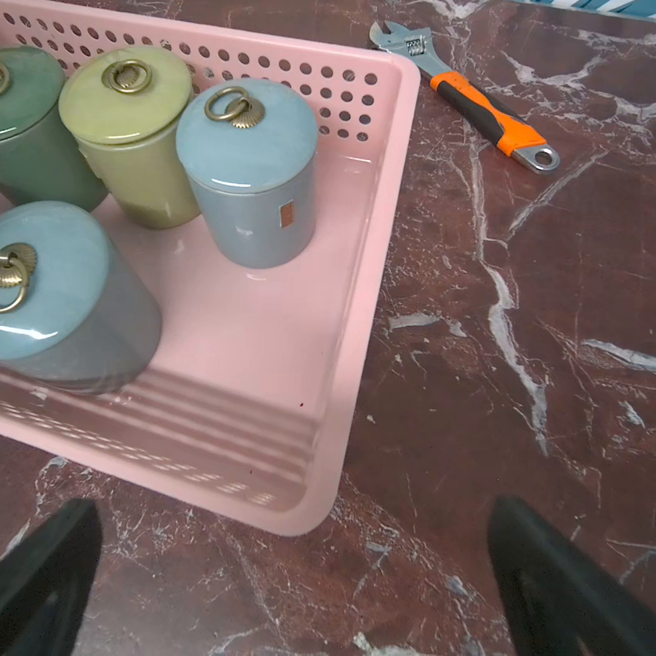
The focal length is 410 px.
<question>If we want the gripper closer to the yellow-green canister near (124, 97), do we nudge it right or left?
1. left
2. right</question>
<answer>1</answer>
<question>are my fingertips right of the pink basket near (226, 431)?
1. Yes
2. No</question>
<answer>1</answer>
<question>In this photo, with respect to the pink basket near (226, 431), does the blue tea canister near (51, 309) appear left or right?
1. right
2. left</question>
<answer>2</answer>
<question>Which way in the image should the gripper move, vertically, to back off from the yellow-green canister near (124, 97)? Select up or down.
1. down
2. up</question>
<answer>1</answer>
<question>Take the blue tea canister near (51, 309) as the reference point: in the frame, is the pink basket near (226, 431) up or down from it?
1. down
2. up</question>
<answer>1</answer>
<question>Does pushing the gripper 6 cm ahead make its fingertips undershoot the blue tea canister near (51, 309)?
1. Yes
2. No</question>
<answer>1</answer>
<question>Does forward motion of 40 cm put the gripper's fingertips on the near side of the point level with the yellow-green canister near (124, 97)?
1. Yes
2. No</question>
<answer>2</answer>
